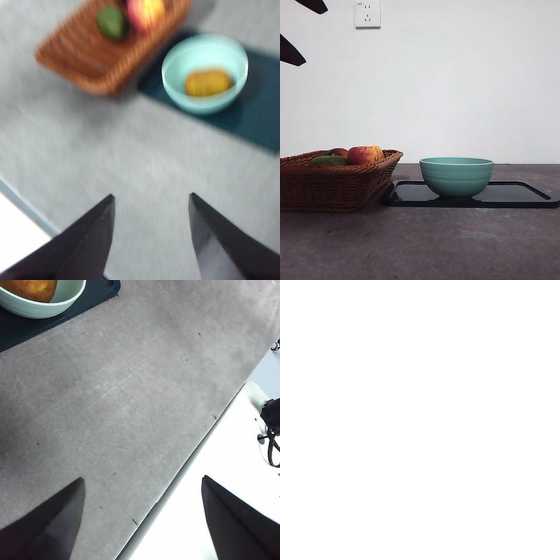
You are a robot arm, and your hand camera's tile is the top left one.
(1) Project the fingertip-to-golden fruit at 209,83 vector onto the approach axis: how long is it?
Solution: 278 millimeters
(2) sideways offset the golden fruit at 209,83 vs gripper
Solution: right 84 millimeters
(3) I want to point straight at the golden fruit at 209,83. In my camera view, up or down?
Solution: up
